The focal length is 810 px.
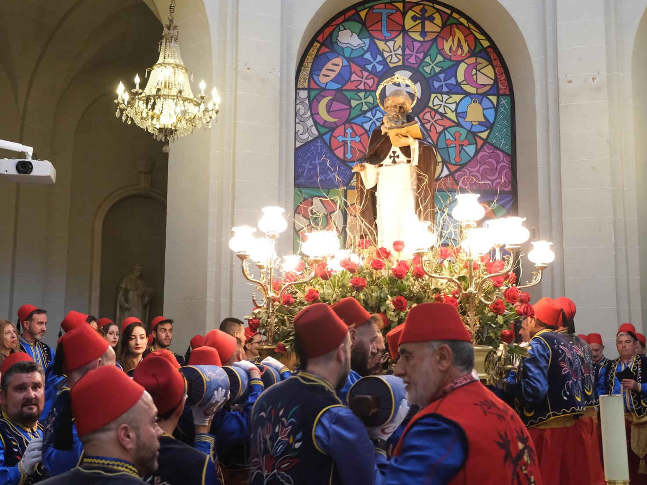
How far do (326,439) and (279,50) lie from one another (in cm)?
933

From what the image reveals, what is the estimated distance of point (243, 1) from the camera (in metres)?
11.4

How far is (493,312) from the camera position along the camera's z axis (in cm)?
604

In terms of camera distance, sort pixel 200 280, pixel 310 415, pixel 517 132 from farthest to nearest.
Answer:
pixel 517 132 > pixel 200 280 > pixel 310 415

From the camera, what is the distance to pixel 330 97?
1271 cm

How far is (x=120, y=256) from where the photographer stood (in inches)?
682

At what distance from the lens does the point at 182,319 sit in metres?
11.0

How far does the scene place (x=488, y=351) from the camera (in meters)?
5.98

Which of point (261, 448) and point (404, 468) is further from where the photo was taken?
point (261, 448)

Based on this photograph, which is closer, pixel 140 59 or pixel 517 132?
pixel 517 132

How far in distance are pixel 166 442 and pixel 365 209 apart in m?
7.00

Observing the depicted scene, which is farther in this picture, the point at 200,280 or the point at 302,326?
the point at 200,280

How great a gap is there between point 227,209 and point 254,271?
0.97 meters

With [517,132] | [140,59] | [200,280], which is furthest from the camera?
[140,59]

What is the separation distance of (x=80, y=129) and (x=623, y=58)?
419 inches

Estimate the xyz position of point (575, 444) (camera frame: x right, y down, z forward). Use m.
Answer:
(1.93, 1.55, 6.34)

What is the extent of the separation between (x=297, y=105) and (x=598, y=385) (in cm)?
608

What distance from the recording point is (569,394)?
6.23 m

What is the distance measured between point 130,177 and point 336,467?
15.1m

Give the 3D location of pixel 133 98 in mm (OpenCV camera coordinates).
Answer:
(-2307, -1752, 9741)

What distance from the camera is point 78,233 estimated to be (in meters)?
16.6

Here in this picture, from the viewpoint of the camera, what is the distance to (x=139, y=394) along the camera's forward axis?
88.8 inches

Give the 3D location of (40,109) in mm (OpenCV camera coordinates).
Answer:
(-5533, -2592, 15550)
